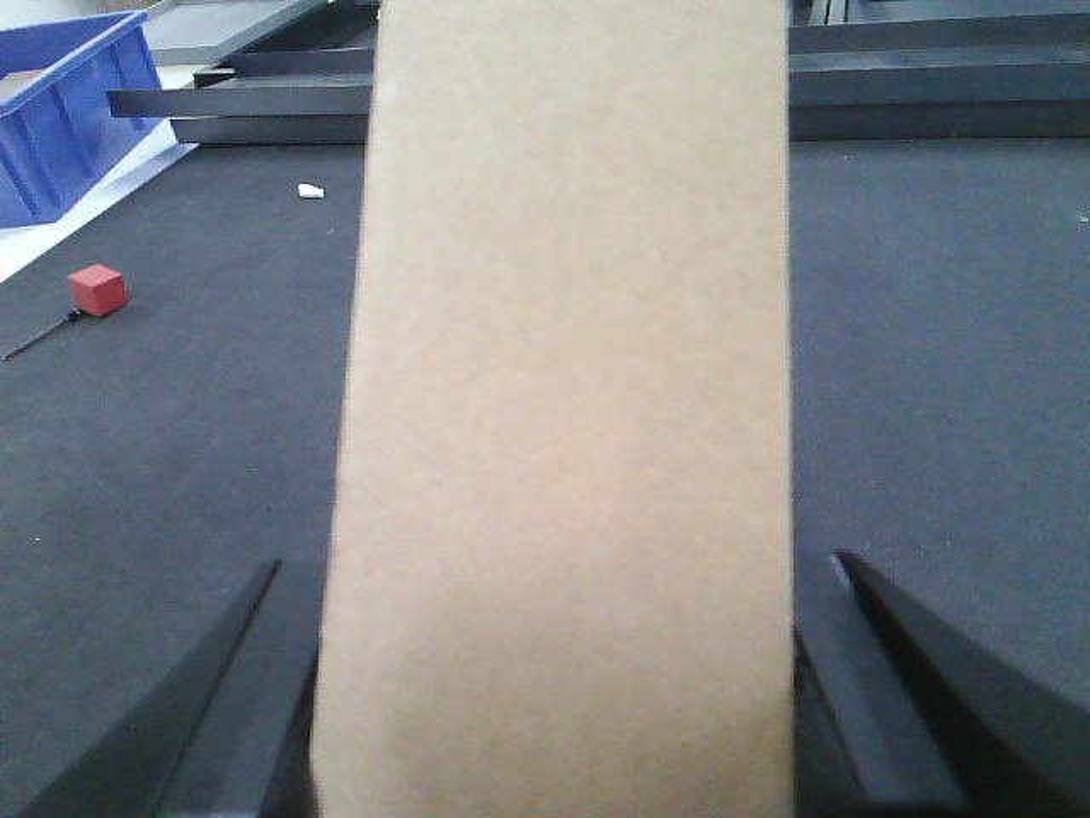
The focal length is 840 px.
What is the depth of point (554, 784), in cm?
8.6
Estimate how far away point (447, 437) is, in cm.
9.1
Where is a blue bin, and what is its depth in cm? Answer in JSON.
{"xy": [68, 111], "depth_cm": 117.8}
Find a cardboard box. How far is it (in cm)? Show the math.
Pixel: (562, 341)
Opposite edges: (344, 409), (789, 409)
Span in pixels = 789 - 344 = 445 px
Real span ≈ 4.8 cm
Depth = focal length * real span / span in pixels = 840 * 4.8 / 445 = 9.1 cm
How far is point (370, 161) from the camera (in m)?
0.097
